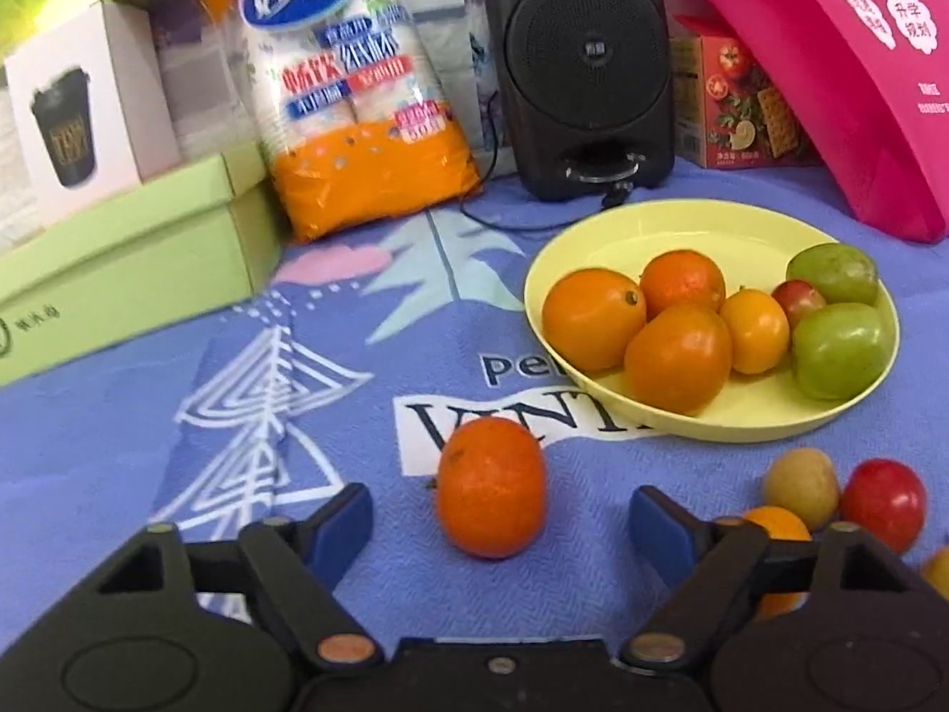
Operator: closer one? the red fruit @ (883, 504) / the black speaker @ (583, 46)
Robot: The red fruit, I think.
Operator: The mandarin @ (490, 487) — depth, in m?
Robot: Its depth is about 0.143 m.
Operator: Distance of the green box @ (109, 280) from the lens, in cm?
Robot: It's about 27.9 cm away.
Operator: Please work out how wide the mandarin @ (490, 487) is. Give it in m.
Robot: I'd put it at 0.032 m.
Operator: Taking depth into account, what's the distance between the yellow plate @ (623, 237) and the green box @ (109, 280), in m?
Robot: Looks like 0.328 m.
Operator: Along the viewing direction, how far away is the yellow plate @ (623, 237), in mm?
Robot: I'd estimate 307 mm.
